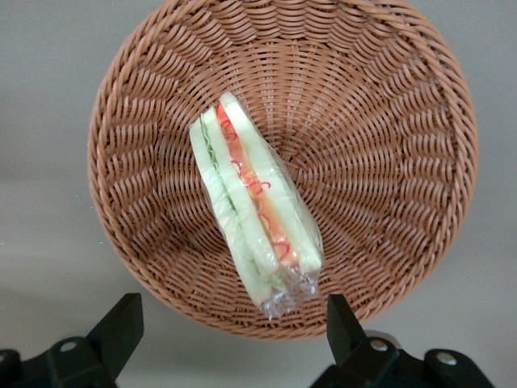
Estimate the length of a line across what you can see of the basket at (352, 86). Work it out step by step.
Real size ≈ 29.0 cm
Edges: (89, 169), (476, 169)
Size in the image = 476 − 89 = 387 px
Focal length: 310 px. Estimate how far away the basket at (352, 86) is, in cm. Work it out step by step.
Distance = focal length × real size / size in the image = 310 × 29.0 / 387 = 23.2 cm
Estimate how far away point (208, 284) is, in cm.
30.0
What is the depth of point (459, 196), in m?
0.234
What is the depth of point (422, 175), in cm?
25.8
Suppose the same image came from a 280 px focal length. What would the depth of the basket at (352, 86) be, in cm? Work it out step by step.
Distance = focal length × real size / size in the image = 280 × 29.0 / 387 = 21.0 cm
